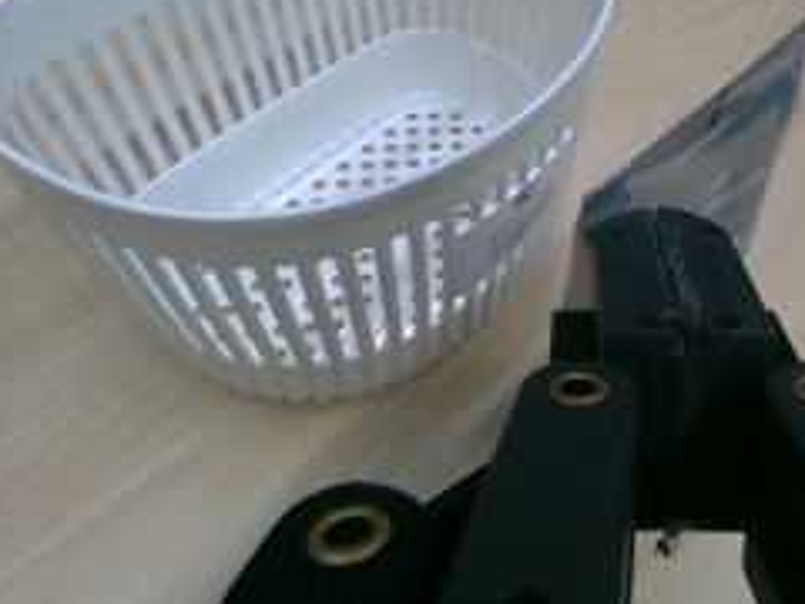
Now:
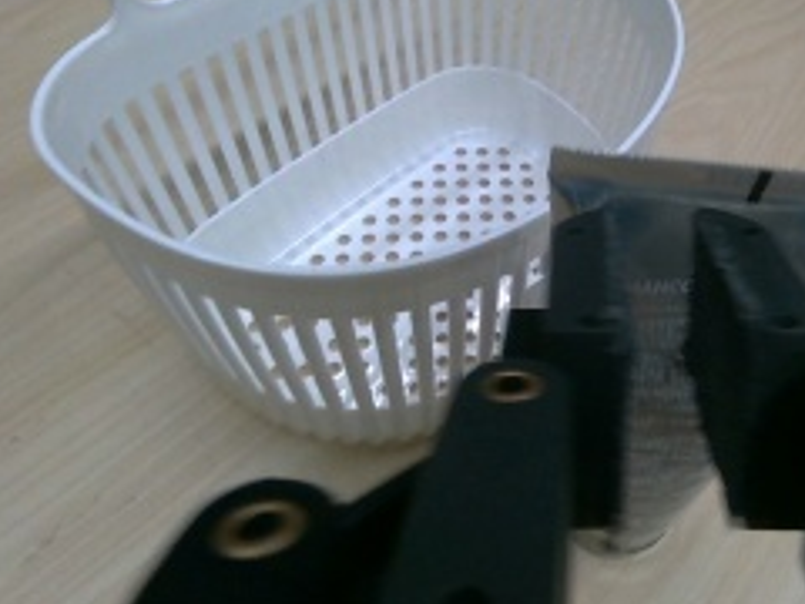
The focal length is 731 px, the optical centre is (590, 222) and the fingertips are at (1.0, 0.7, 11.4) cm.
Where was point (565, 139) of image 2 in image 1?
[514, 100]
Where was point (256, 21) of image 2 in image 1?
out of view
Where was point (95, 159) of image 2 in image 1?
[17, 117]
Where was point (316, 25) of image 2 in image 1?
out of view
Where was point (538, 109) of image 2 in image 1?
[488, 71]
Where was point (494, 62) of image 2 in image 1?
[442, 24]
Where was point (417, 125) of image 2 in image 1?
[366, 90]
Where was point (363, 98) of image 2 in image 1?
[308, 62]
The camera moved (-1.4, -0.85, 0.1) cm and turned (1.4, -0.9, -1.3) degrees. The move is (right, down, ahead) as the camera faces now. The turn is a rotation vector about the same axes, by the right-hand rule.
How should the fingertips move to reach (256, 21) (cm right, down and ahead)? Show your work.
Same point in image 1: out of view, so can't triangulate
Depth by eye ≈ 20.1 cm
Right of the camera = (x − centre x) × depth ÷ focal length = (256 − 590) × 20.1 ÷ 731 = -9.2 cm
Down from the camera = (y − centre y) × depth ÷ focal length = (21 − 222) × 20.1 ÷ 731 = -5.5 cm
Offset = (right, down, depth) − fingertips = (-9.2, -5.5, 20.1) − (1.0, 0.7, 11.4) = (-10.2, -6.2, 8.7) cm
Between the fingers? no
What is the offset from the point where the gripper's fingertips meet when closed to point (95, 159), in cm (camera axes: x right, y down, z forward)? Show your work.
Same point in image 1: (17, 117)
Lens distortion: small
With the camera's turn undone = (17, 117) rotated by (-1.4, 0.9, 1.3) degrees = (39, 124)
Shift in x = 39 − 95 = -56 px
Pixels from centre = 39 − 590 = -551 px
Depth = (focal length × move right − pixels from centre × move ahead) ÷ shift = (731 × (-1.4) − (-551) × 0.1) ÷ (-56) = (-1023.4 − (-55.1)) ÷ (-56) = -968.3 ÷ (-56) = 17.3 cm
Right of the camera ≈ -11.9 cm
Down from the camera ≈ -1.5 cm
Offset = (right, down, depth) − fingertips = (-11.9, -1.5, 17.3) − (1.0, 0.7, 11.4) = (-12.9, -2.2, 5.9) cm
Between the fingers? no
